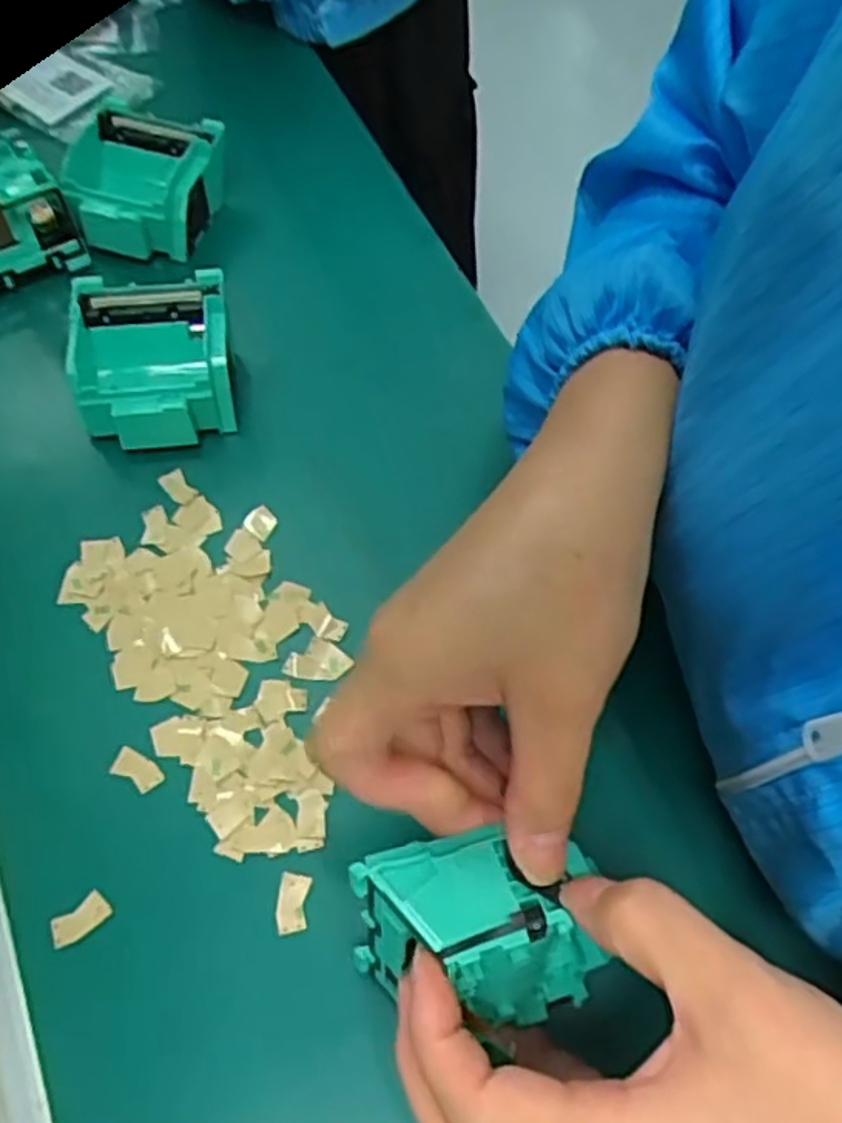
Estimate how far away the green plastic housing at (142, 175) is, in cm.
47.2
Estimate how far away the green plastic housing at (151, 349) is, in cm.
42.0
